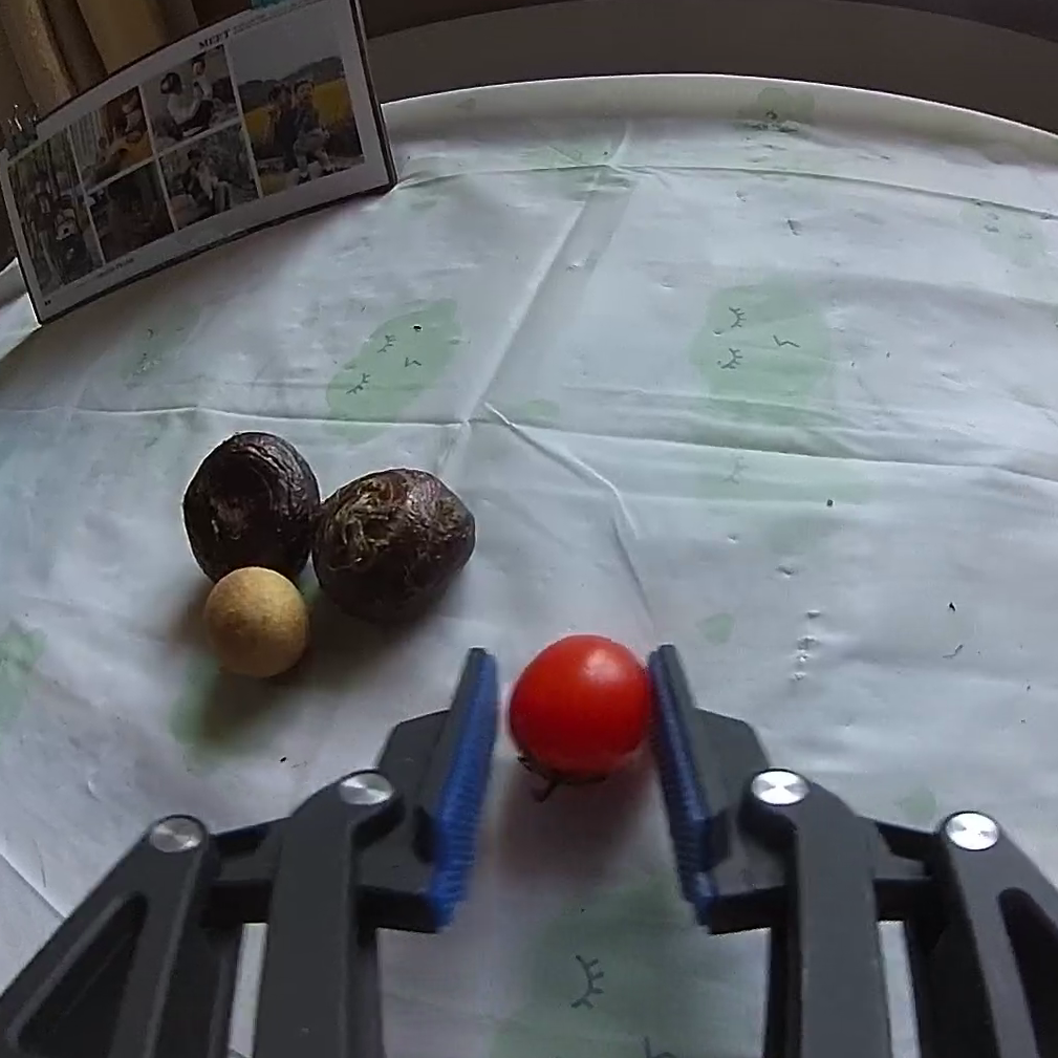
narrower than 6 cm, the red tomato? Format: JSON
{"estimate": true}

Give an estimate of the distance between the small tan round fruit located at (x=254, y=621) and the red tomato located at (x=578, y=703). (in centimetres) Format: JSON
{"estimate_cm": 8}

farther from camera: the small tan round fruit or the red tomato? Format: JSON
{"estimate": "small tan round fruit"}

